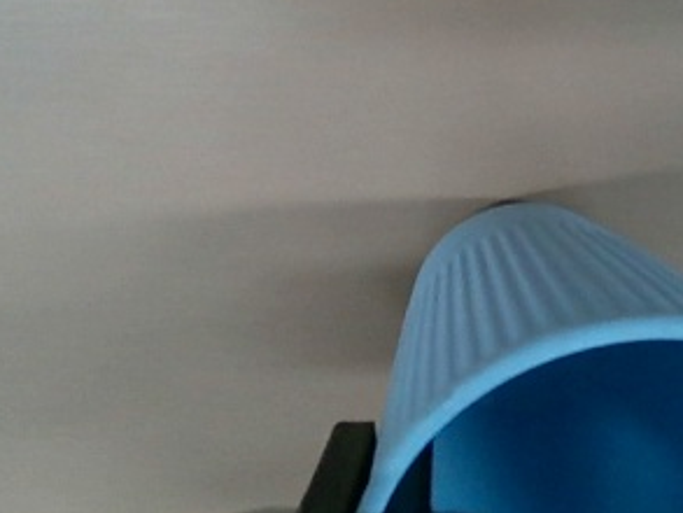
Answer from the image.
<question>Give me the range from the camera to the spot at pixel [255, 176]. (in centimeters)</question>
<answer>22.2 centimeters</answer>
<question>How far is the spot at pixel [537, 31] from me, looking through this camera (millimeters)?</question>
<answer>207 millimeters</answer>
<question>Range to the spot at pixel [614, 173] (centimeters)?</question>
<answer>21.7 centimeters</answer>
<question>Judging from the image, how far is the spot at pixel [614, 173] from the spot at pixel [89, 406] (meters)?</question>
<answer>0.146 meters</answer>
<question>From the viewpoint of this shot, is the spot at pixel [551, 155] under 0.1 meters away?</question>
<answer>no</answer>
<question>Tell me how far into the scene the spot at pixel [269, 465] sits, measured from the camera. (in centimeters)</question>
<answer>24.6 centimeters</answer>
